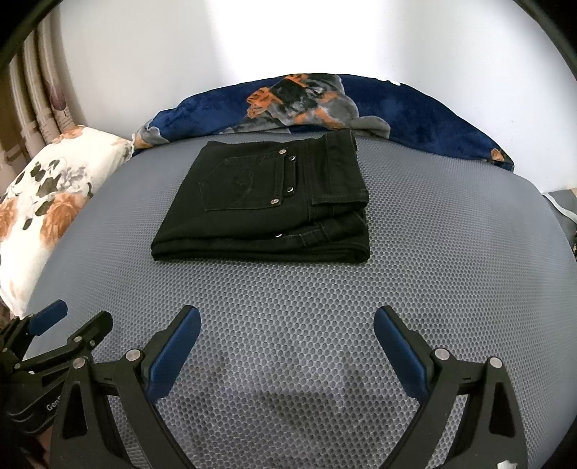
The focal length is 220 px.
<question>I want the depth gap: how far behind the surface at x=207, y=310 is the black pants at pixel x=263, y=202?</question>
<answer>4.0 centimetres behind.</answer>
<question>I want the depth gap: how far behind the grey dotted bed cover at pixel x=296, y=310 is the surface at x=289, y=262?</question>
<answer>3.1 centimetres behind.</answer>
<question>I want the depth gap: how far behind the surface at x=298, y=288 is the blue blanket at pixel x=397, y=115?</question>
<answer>11.8 centimetres behind.</answer>
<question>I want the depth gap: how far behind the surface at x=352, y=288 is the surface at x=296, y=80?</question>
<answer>14.9 centimetres behind.</answer>
